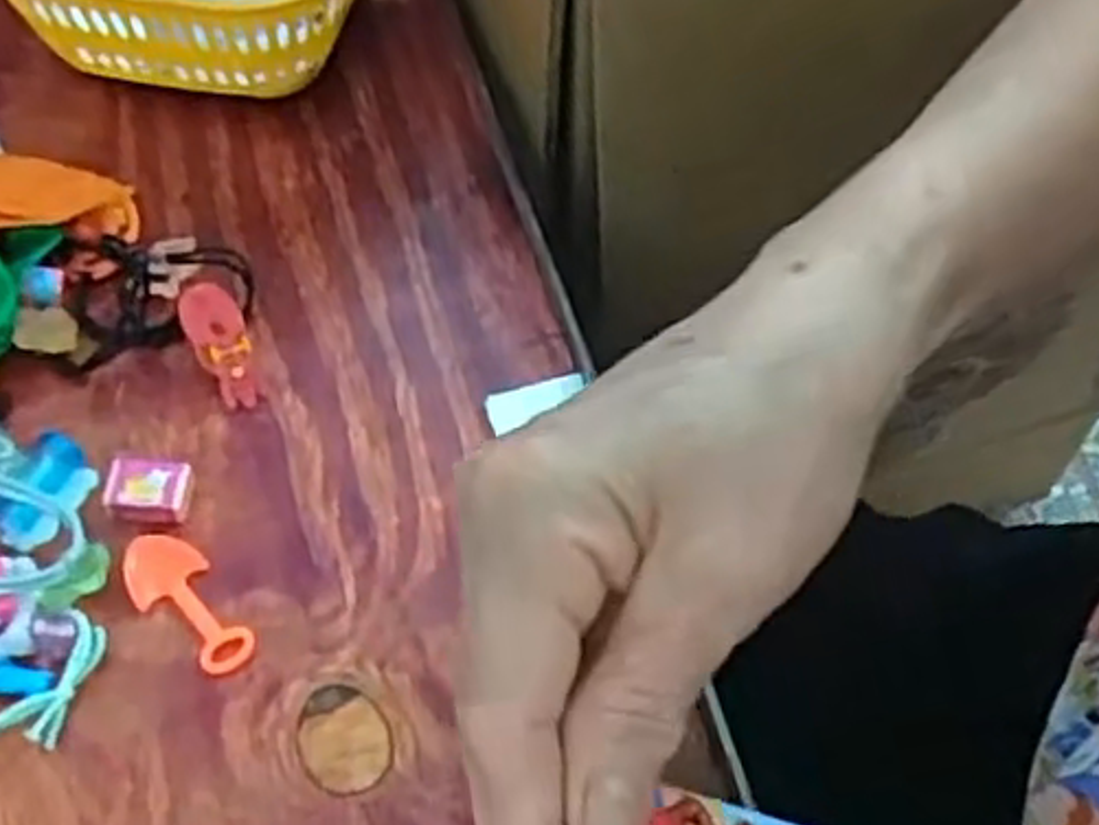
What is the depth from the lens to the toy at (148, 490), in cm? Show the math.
Edges: (103, 490), (192, 490)
True size across the view ~ 2.5 cm
Size in pixels = 192 - 103 = 89 px
Focal length ~ 1320 px
Depth = focal length * true size / size in pixels = 1320 * 2.5 / 89 = 37.1 cm
